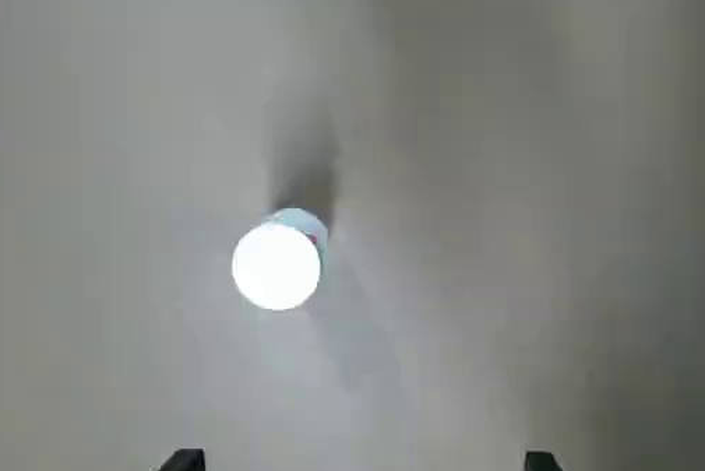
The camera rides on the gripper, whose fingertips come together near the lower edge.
Question: Is the cap at pixel <279, 266> positioned less than 100 millimetres from the arm's fingertips? (yes/no)
Answer: No.

